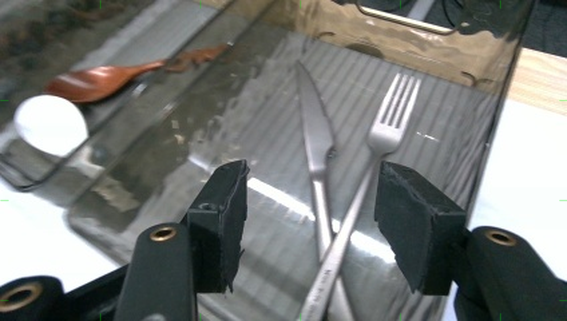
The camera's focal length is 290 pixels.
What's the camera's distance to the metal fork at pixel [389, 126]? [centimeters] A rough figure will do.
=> Somewhere near 23 centimetres.
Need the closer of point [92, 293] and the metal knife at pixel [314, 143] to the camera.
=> Point [92, 293] is the nearer one.
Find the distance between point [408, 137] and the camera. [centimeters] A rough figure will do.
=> I'd estimate 22 centimetres.
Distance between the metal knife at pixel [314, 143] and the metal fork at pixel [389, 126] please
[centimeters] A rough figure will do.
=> Just about 6 centimetres.
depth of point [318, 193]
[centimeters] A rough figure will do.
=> It's 20 centimetres away.
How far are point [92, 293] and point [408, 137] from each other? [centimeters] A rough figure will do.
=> That's roughly 22 centimetres.
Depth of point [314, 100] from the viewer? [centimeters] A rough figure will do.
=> I'd estimate 25 centimetres.
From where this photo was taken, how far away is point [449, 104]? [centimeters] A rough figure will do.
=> 24 centimetres.
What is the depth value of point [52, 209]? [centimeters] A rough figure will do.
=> Estimated at 22 centimetres.
